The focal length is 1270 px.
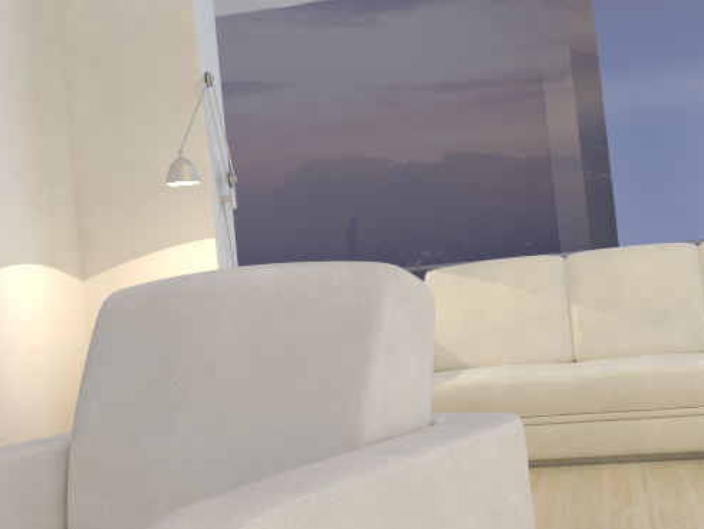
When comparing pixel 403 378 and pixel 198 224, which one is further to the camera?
pixel 198 224

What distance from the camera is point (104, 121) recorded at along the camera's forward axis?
6208 millimetres

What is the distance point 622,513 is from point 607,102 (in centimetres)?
457

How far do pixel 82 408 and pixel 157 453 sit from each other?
0.21 m

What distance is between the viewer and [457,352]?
19.2ft

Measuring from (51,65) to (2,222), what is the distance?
3.40 ft

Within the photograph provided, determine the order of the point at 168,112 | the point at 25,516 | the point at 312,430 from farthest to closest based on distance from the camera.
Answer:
the point at 168,112
the point at 25,516
the point at 312,430

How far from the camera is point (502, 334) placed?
5833mm

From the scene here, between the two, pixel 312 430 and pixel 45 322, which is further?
pixel 45 322

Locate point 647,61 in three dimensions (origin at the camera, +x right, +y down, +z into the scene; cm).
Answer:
(186, -129, 826)

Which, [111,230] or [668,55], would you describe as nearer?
[111,230]

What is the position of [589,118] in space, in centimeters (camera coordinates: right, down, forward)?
(151, -94, 833)

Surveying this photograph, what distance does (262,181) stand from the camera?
1329cm

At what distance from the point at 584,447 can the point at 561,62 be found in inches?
148

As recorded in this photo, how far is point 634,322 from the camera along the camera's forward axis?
573 centimetres

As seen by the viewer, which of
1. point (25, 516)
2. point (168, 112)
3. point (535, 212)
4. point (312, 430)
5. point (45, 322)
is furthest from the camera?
point (535, 212)

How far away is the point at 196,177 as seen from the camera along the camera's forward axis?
5469mm

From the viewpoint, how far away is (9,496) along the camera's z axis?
213cm

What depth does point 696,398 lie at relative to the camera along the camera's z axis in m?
5.14

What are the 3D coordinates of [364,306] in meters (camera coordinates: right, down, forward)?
(0.02, 0.07, 2.01)

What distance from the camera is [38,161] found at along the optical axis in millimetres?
5851

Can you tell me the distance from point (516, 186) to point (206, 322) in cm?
1291

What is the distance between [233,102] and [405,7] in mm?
2436
